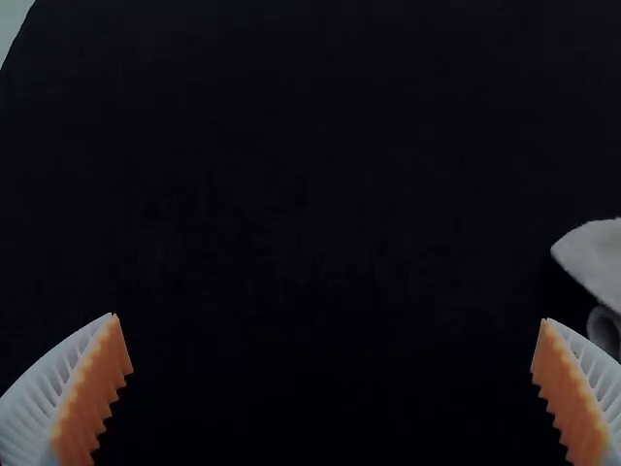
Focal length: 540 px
Operator: Please tell me the depth of the point at (158,17) as seen from the camera. Roughly is fine.
Robot: 0.32 m.
Operator: How far off is the towel at (598,260) from the point at (467,71)? Roughly is fine.
Robot: 0.15 m.
Operator: Say whether the towel at (598,260) sits closer to the lens than the point at (467,71) does.
Robot: Yep.
Operator: How far apart, point to point, are the point at (154,110) and the point at (492,249)? Roughly is fine.
Robot: 0.19 m.
Operator: What's the 3D distance the point at (486,223) to the point at (542,181)? Roughly is fine.
Robot: 0.05 m.
Operator: i need the depth for the point at (154,110)
Roughly is fine.
Robot: 0.27 m.
